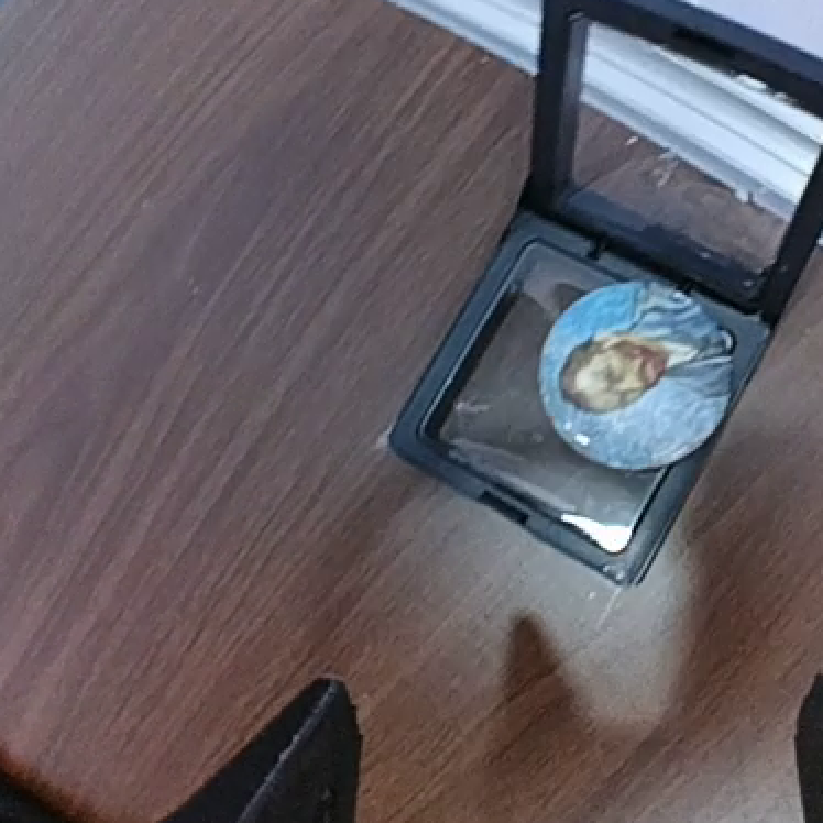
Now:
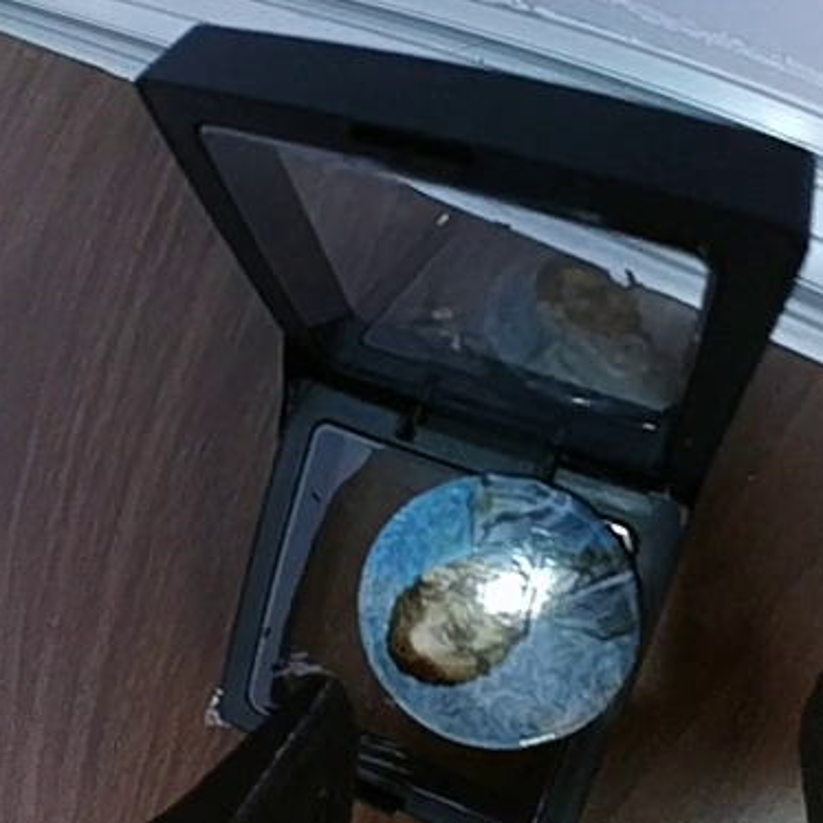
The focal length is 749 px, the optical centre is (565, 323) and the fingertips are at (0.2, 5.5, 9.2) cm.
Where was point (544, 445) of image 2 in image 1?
[683, 277]
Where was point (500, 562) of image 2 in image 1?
[648, 336]
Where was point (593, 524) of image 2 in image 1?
[711, 323]
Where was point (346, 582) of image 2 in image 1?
[528, 344]
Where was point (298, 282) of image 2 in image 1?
[563, 137]
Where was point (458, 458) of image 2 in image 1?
[628, 273]
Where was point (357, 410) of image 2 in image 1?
[561, 235]
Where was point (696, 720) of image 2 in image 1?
[747, 492]
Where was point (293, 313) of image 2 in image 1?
[550, 159]
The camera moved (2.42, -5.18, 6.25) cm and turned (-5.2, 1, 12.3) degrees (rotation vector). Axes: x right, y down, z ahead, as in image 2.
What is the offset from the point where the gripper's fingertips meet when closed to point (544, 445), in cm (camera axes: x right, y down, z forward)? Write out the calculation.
In image 1: (683, 277)
Lens distortion: small
Without the rotation = (683, 277) rotated by (5.2, -1, -12.3) degrees = (651, 186)
Disparity in y = 186 − 445 = -259 px
Pixels from centre = 186 − 323 = -137 px
Depth = (focal length × move down − pixels from centre × move ahead) ÷ disparity = (749 × (-5.18) − (-137) × 6.25) ÷ (-259) = (-3879.82 − (-856.25)) ÷ (-259) = -3023.57 ÷ (-259) = 11.7 cm
Right of the camera = (x − centre x) × depth ÷ focal length = (544 − 565) × 11.7 ÷ 749 = -0.3 cm
Down from the camera = (y − centre y) × depth ÷ focal length = (445 − 323) × 11.7 ÷ 749 = 1.9 cm
From the fingertips = (right, down, depth) − fingertips = (-0.3, 1.9, 11.7) − (0.2, 5.5, 9.2) = (-0.5, -3.6, 2.5) cm
Between the fingers? no
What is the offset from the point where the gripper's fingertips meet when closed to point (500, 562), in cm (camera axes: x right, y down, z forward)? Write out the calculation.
In image 1: (648, 336)
Lens distortion: small
Without the rotation = (648, 336) rotated by (5.2, -1, -12.3) degrees = (629, 252)
Disparity in y = 252 − 562 = -310 px
Pixels from centre = 252 − 323 = -71 px
Depth = (focal length × move down − pixels from centre × move ahead) ÷ disparity = (749 × (-5.18) − (-71) × 6.25) ÷ (-310) = (-3879.82 − (-443.75)) ÷ (-310) = -3436.07 ÷ (-310) = 11.1 cm
Right of the camera ≈ -1.0 cm
Down from the camera ≈ 3.7 cm
From the fingertips = (right, down, depth) − fingertips = (-1.0, 3.7, 11.1) − (0.2, 5.5, 9.2) = (-1.2, -1.8, 1.9) cm
Between the fingers? no
